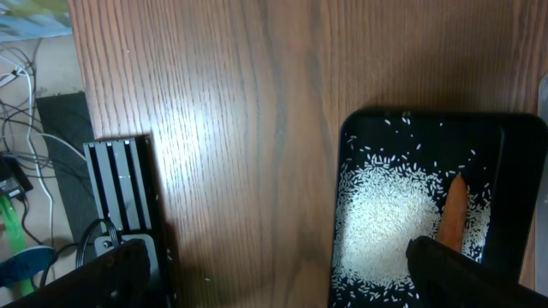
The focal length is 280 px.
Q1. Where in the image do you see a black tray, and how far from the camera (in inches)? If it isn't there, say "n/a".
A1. [518, 171], 10.8 inches

